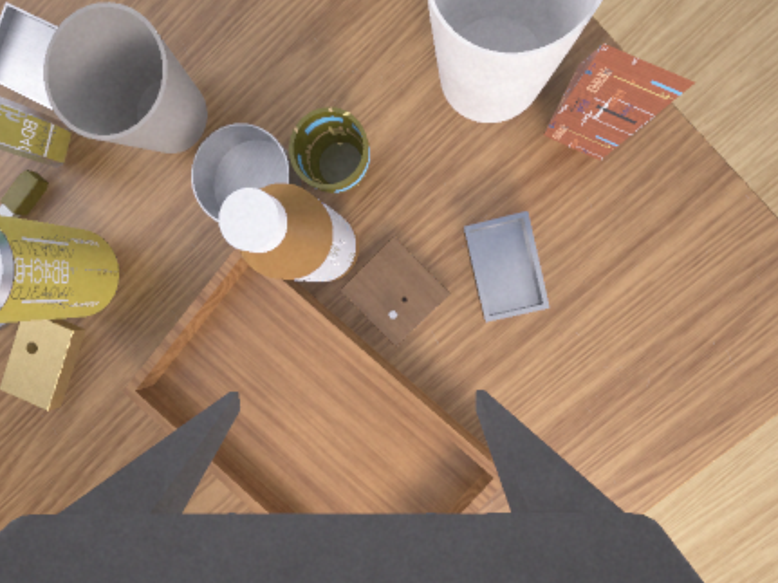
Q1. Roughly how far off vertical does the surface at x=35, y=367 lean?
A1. around 90°

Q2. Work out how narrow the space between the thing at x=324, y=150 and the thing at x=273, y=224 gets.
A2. around 1.0 centimetres

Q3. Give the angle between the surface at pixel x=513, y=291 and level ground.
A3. around 0°

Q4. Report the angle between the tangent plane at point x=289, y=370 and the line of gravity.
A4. around 90°

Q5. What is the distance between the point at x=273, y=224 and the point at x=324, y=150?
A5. around 17.1 centimetres

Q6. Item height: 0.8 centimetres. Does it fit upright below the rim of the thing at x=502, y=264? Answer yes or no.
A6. yes

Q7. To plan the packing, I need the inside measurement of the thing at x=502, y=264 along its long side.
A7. around 6.4 centimetres

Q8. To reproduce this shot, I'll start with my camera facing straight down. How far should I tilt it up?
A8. around 6°

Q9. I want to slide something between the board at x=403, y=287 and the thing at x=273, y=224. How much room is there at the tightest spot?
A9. around 0.6 centimetres

